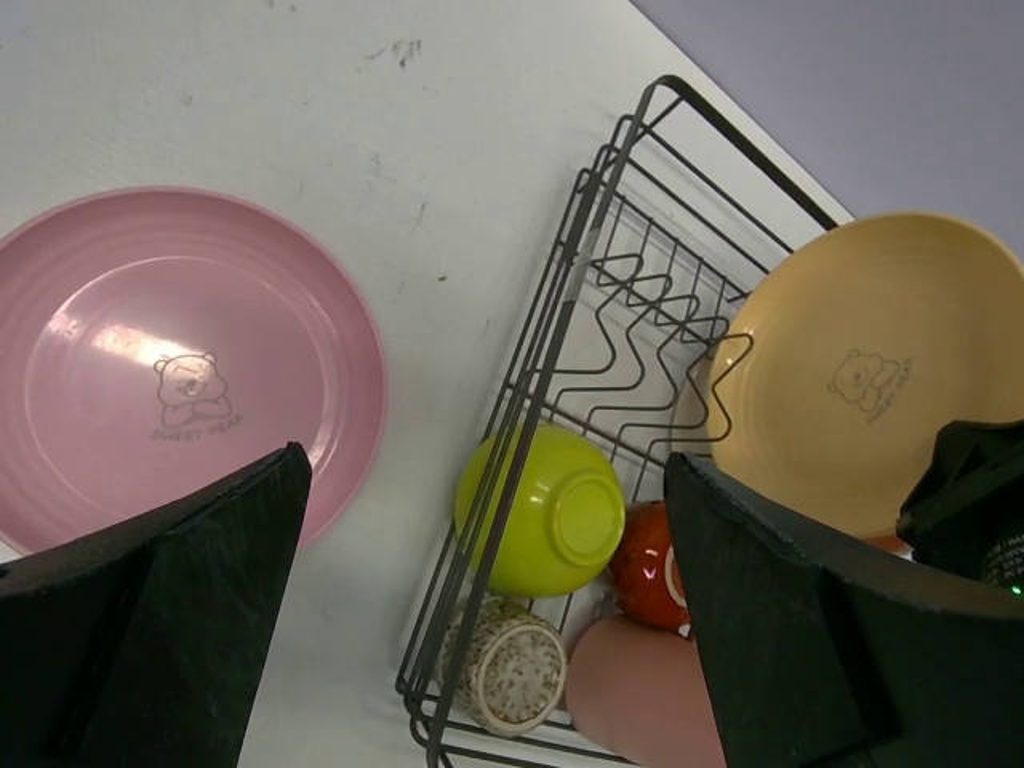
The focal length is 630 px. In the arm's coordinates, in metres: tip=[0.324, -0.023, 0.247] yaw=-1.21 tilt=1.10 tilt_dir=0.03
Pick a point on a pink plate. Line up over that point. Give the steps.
Pink plate: pixel (160, 384)
Spot straight below the gripper: (277, 461)
Error right in the picture ≈ -0.060 m
Error up in the picture ≈ 0.039 m
Picture right, in the arm's axes = (cos(yaw), sin(yaw)) = (cos(-1.21), sin(-1.21)) = (0.353, -0.936)
Picture up, in the arm's axes = (-sin(yaw), cos(yaw)) = (0.936, 0.353)
Move = error right * picture right + error up * picture up = -0.060 * (0.353, -0.936) + 0.039 * (0.936, 0.353) = (0.015, 0.070) m
Target = tip + move = (0.324, -0.023) + (0.015, 0.070) = (0.339, 0.047) m
Distance to move = sqrt(0.015^2 + 0.070^2) = 0.072 m
Lined up already (within 0.02 m)? 0.072 >= 0.02, so no
